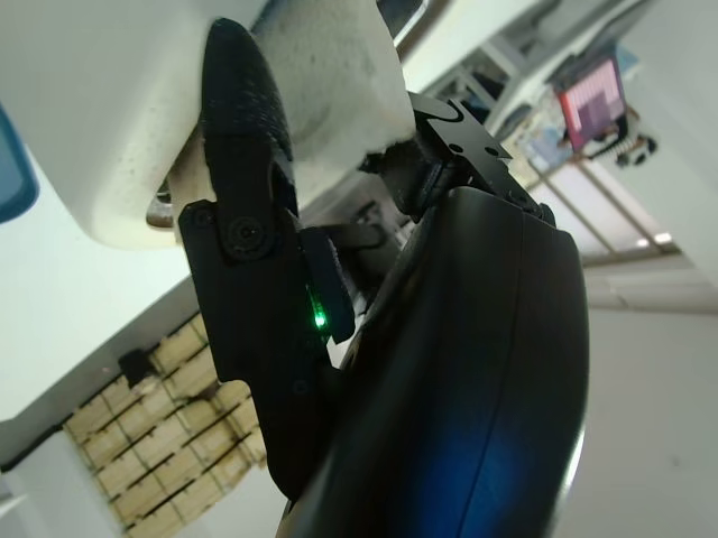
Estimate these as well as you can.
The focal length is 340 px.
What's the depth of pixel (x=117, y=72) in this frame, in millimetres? 93 millimetres
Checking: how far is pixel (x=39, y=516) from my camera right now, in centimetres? 306.3 centimetres
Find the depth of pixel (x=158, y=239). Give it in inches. 6.1 inches
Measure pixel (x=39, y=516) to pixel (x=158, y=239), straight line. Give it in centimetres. 474.5 centimetres
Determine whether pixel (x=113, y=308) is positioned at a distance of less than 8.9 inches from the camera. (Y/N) N
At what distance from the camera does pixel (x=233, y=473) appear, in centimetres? 319.5 centimetres
